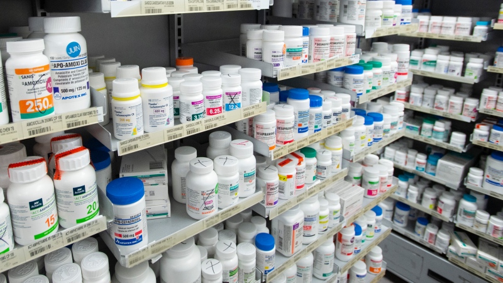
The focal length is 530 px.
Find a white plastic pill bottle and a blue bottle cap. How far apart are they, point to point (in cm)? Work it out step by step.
White plastic pill bottle: at (67, 63), depth ~ 66.5 cm
Blue bottle cap: at (125, 190), depth ~ 75.2 cm
Difference across the image ~ 17.6 cm
Depth difference = 75.2 - 66.5 = 8.7 cm
Total distance = sqrt(difference across the image**2 + depth difference**2) = sqrt(17.6**2 + 8.7**2) = 19.6 cm
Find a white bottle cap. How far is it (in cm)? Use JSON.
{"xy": [28, 170], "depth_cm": 65.8}
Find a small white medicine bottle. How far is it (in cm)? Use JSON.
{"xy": [31, 200], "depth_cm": 66.4}
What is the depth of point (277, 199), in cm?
98.1
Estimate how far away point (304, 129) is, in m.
0.99
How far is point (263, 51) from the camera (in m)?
0.90
